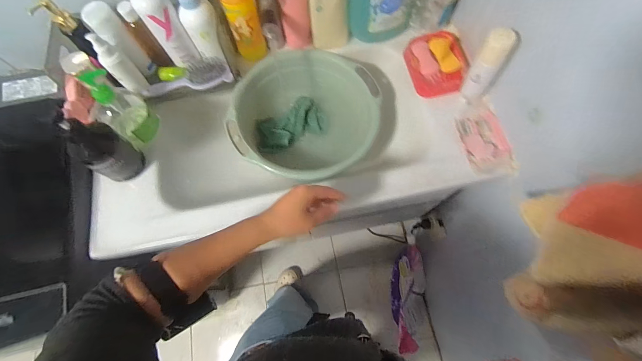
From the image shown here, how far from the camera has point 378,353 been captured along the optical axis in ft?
1.012

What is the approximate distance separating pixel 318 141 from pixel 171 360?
1.016 meters

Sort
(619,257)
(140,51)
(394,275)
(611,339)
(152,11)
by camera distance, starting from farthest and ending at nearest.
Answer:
(394,275) > (140,51) > (152,11) > (611,339) > (619,257)

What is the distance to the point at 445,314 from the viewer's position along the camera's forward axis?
105.2cm

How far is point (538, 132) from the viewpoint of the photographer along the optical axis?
0.481 metres

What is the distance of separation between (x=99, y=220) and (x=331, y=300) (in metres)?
0.936

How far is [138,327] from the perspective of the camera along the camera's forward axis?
316mm

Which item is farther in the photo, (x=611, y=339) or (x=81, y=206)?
(x=81, y=206)

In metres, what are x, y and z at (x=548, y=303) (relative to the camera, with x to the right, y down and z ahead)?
(0.324, 0.175, 0.420)

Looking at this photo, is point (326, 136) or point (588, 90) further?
point (326, 136)

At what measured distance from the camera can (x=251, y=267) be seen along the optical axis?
1.260m

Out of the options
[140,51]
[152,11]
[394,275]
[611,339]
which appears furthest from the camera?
[394,275]

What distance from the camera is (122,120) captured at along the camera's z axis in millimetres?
602

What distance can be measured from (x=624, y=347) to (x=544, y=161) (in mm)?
262

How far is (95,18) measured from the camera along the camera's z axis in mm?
511

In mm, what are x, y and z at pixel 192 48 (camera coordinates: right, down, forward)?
(-266, -273, 612)

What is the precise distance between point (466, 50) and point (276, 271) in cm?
105.3

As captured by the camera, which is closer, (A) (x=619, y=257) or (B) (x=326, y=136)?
(A) (x=619, y=257)

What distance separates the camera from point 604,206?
0.996 ft

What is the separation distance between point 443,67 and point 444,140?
15.7 centimetres

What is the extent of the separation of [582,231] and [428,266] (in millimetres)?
851

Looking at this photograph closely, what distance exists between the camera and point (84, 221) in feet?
1.776

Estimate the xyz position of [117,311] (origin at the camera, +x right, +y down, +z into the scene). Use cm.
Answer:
(-20.5, 13.2, 29.7)
